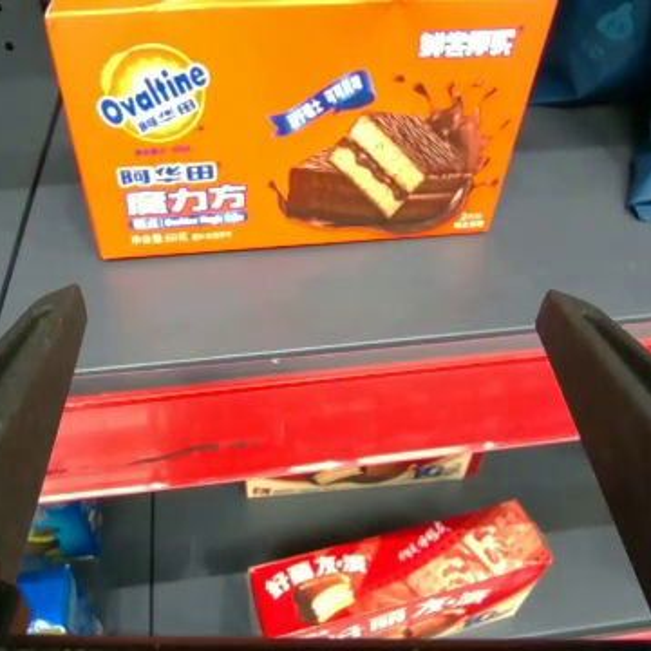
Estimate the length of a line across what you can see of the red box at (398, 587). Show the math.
Actual span ≈ 24.7 cm
Opposite edges: (260, 623), (547, 549)
Span in pixels = √((547 - 260)² + (623 - 549)²) = 296 px
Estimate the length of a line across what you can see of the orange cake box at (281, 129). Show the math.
Actual span ≈ 18.0 cm
Opposite edges: (71, 129), (518, 129)
Span in pixels = 518 - 71 = 447 px
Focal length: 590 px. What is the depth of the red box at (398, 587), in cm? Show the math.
Distance from the camera = focal length · actual span / span in pixels = 590 · 24.7 / 296 = 49.2 cm
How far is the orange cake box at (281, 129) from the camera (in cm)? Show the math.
Distance from the camera = focal length · actual span / span in pixels = 590 · 18.0 / 447 = 23.8 cm
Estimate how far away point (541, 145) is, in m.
0.341
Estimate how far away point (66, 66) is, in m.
0.210
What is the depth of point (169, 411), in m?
0.219
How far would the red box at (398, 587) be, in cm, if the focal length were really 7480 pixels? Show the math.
Distance from the camera = focal length · actual span / span in pixels = 7480 · 24.7 / 296 = 624.2 cm
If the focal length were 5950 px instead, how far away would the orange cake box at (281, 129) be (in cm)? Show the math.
Distance from the camera = focal length · actual span / span in pixels = 5950 · 18.0 / 447 = 239.6 cm
